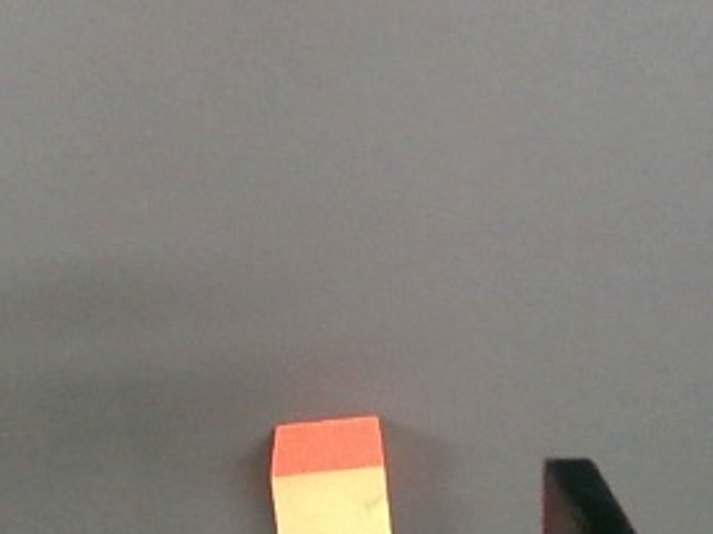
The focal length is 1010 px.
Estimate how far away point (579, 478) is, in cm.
13.9
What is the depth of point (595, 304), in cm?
57.0
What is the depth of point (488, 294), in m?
0.571
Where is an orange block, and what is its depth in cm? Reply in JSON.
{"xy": [325, 462], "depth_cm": 54.2}
